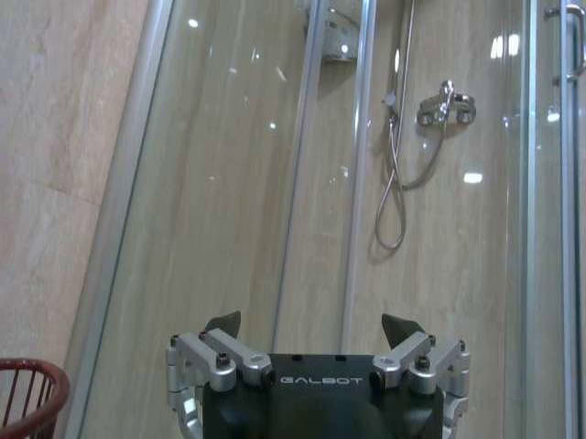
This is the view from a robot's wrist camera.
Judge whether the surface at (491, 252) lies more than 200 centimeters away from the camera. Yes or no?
No
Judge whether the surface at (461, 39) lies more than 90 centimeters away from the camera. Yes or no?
Yes
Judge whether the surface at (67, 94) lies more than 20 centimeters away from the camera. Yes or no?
Yes
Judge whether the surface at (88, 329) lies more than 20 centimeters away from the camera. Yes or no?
Yes
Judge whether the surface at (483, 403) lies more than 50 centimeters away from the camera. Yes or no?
Yes
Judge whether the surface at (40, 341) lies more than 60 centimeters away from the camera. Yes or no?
No
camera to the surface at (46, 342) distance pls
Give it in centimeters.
Maybe 43.6 centimeters.
